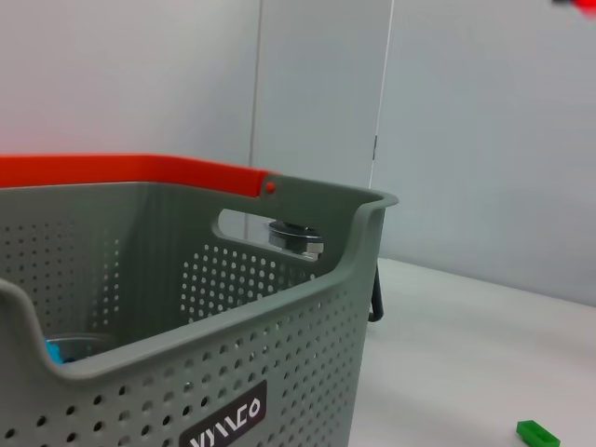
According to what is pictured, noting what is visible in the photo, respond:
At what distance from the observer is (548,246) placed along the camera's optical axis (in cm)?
84.9

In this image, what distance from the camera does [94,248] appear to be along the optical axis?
1.557 feet

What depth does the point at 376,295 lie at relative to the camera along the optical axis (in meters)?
0.614

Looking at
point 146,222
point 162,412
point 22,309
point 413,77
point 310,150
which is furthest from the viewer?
point 413,77

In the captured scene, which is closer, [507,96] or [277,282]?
[277,282]

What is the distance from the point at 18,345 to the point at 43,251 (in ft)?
0.968

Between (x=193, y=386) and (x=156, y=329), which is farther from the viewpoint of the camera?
(x=156, y=329)

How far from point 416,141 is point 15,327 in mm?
834

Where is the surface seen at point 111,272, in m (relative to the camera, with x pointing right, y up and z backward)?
(-0.156, -0.039, -0.492)

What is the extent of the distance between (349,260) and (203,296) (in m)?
0.212

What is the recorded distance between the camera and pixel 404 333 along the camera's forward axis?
65.4 cm

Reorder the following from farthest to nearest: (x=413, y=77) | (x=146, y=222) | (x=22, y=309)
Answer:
(x=413, y=77)
(x=146, y=222)
(x=22, y=309)

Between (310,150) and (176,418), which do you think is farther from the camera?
(310,150)

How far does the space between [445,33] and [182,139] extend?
51.3 cm

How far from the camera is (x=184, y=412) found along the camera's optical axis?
23.4 centimetres

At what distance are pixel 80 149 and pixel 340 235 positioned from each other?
0.746 feet

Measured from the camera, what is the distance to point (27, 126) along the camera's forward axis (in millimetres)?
429

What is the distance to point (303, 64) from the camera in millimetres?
715

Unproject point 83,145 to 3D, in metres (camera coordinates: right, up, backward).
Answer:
(-0.172, 0.067, -0.471)

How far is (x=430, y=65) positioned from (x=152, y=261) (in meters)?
0.594

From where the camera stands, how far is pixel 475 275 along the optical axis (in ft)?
2.996

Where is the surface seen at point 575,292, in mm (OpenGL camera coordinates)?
(414, -96, -840)

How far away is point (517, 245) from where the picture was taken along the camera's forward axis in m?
0.872
